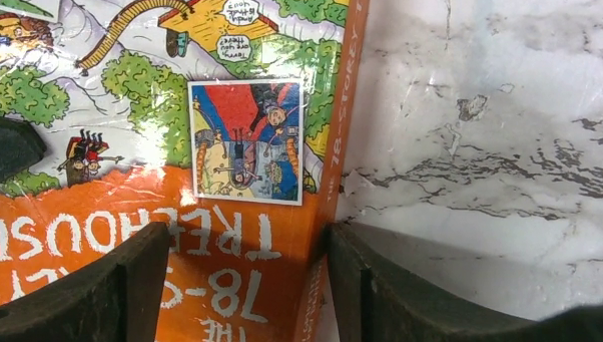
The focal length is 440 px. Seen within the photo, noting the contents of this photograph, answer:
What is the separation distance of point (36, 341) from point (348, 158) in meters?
0.110

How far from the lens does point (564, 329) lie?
4.0cm

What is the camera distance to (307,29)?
129 mm

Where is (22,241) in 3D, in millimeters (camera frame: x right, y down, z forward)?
(-100, 25, 147)

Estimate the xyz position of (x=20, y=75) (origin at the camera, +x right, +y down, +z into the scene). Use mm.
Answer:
(-92, -31, 134)

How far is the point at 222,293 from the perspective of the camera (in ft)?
0.465

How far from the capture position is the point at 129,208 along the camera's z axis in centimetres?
14.2

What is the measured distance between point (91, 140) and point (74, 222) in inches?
1.17

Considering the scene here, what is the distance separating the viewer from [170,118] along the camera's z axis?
0.450 feet

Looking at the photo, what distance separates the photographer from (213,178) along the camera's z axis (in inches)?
5.37

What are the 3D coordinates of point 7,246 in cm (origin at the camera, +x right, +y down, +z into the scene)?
(-10.7, 2.7, 14.8)

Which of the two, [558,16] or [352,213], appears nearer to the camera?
[558,16]

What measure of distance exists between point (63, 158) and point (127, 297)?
65 mm

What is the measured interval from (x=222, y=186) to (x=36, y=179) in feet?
0.218

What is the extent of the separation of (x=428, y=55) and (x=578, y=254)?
0.229ft

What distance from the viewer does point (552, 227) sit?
0.412 feet

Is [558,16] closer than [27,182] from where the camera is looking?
Yes

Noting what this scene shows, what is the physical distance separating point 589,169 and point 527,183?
15 mm

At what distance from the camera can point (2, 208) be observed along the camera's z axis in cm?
14.5

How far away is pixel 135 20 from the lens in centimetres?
13.3
